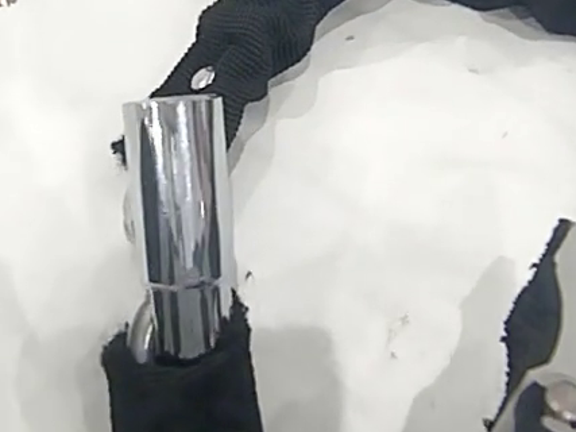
Find the true width of the chrome cylinder. Report lengths in centimeters. Leave out the unit. -> 1.9
how long the chrome cylinder in real life
Report lengths in centimeters. Leave out the unit. -> 4.7
So how far away from us is the chrome cylinder in this picture in centimeters? Leave out the unit. -> 11.6
